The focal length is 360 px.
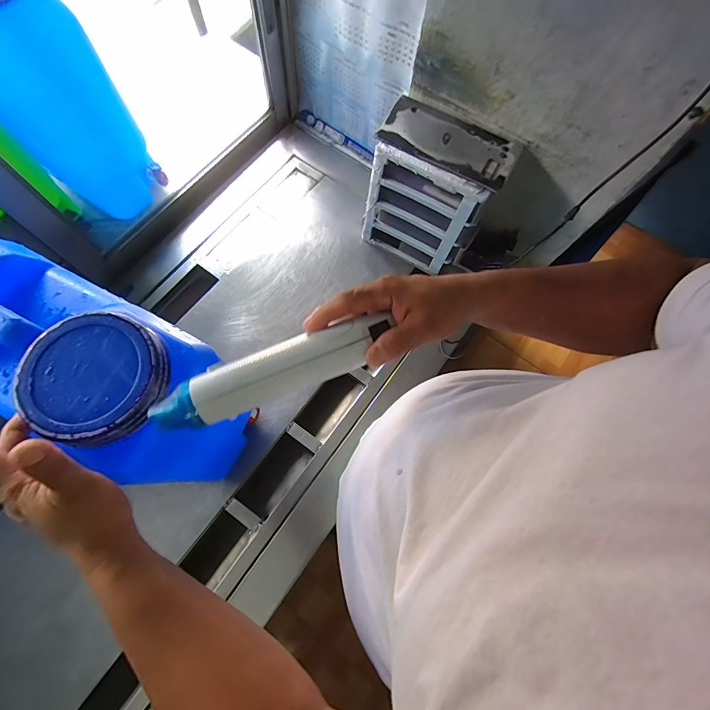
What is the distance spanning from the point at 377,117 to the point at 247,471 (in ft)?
2.615

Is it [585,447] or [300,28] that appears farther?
[300,28]

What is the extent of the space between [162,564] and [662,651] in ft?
1.064

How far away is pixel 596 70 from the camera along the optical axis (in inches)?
19.34

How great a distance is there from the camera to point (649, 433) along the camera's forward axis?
0.189 m

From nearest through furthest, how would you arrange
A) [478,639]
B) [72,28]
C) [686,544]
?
[686,544], [478,639], [72,28]

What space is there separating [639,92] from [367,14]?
18.38 inches

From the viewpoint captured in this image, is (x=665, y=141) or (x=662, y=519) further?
(x=665, y=141)

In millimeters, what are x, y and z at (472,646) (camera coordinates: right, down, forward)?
(56, 139, 174)

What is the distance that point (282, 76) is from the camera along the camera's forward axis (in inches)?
33.09

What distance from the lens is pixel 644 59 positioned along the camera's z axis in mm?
454

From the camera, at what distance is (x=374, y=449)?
0.365 metres

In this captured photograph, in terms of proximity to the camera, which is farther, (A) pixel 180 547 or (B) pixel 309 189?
(B) pixel 309 189

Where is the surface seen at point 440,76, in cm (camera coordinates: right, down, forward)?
(14.6, -47.7, 62.5)

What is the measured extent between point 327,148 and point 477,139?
42.5 cm

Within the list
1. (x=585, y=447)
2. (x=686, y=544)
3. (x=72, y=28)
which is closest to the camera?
(x=686, y=544)

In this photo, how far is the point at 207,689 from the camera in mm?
254

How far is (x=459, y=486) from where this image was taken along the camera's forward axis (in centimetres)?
26.9

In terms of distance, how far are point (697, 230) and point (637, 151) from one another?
1011 millimetres

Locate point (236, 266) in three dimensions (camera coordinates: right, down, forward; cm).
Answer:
(-26.5, -19.8, 81.5)

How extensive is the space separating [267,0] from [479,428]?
35.12 inches

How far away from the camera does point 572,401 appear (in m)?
0.246

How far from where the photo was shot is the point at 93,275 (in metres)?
0.761
